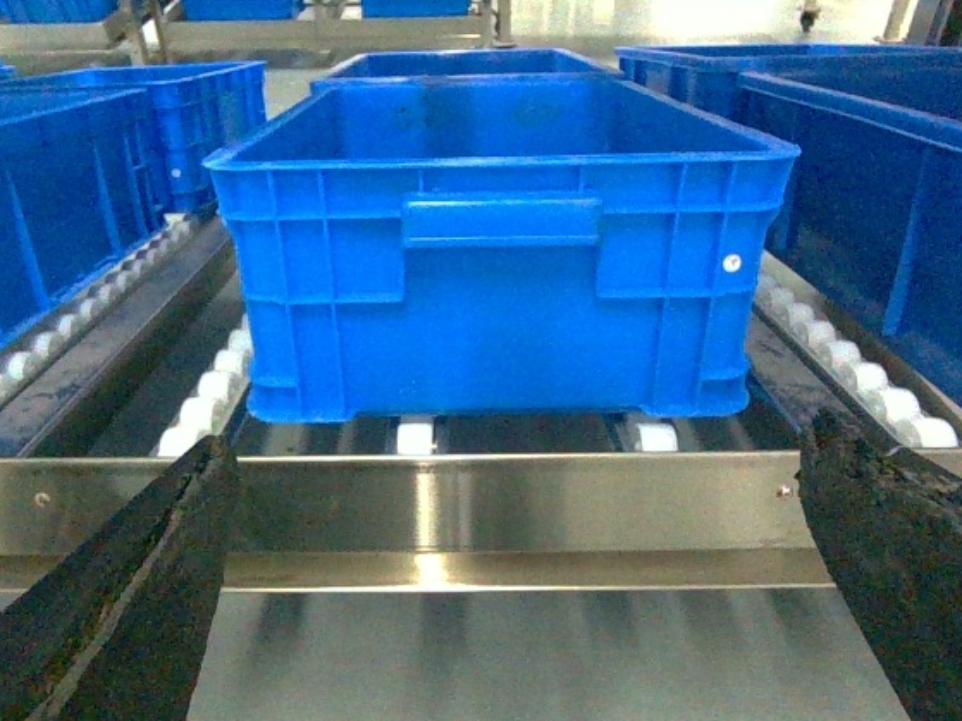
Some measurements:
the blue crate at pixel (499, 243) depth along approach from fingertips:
25.3 cm
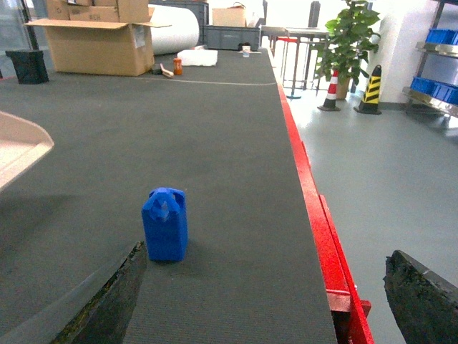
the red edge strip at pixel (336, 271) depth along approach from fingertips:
18.7 cm
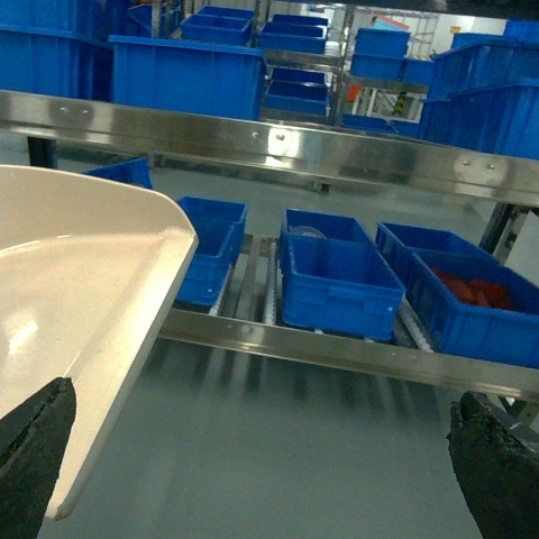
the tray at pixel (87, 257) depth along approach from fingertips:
19.4 cm
